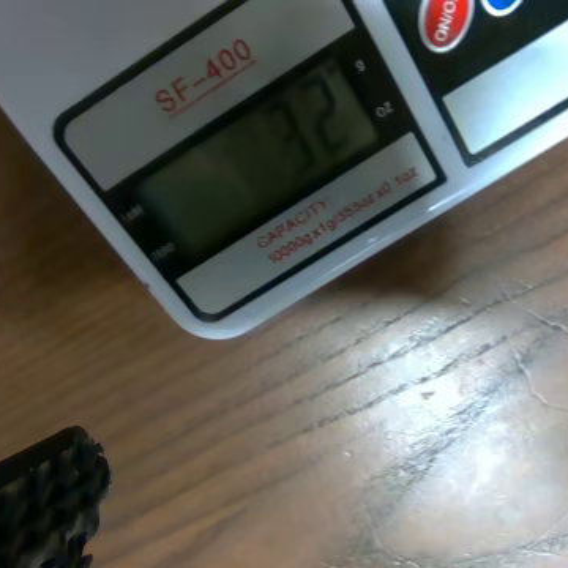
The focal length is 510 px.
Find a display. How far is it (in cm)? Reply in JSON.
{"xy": [239, 179], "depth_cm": 11.5}
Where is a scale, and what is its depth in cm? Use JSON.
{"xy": [259, 131], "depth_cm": 11.2}
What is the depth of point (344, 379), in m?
0.148
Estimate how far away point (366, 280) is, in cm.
14.1
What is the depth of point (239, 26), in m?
0.104
